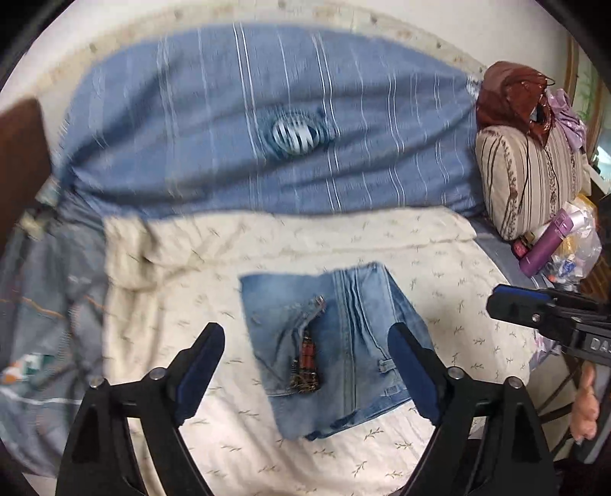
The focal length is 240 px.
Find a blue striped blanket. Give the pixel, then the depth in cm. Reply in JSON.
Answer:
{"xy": [267, 134], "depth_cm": 38.9}

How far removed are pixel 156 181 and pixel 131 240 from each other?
110 mm

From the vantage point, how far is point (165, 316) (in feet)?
1.049

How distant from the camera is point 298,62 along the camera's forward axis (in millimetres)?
336

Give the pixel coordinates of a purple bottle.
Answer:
[550, 240]

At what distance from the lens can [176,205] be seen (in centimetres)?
39.4

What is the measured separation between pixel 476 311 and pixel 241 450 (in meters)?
0.439

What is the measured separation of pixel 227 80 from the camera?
323 mm

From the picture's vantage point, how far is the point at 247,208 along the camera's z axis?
442 mm

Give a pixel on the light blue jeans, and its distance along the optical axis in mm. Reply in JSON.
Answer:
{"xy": [328, 347], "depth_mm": 249}

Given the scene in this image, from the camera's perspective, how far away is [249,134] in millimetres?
384

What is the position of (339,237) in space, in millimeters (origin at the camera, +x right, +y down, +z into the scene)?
(68, -49, 446)

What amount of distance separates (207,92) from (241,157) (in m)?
0.158

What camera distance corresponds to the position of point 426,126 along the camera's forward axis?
0.445 meters

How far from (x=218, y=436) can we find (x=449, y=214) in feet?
2.148

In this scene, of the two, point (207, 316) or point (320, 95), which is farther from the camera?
point (320, 95)

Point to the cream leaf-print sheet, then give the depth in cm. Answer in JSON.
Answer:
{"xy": [439, 267], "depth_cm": 41.1}

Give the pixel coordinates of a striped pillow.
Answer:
[527, 179]

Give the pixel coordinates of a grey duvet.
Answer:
(46, 305)

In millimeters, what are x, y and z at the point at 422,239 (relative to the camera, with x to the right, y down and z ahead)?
(251, -49, 454)

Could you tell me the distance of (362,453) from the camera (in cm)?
21.5

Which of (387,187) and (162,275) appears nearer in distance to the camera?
(162,275)

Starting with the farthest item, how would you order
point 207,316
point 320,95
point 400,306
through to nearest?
point 320,95 > point 207,316 > point 400,306
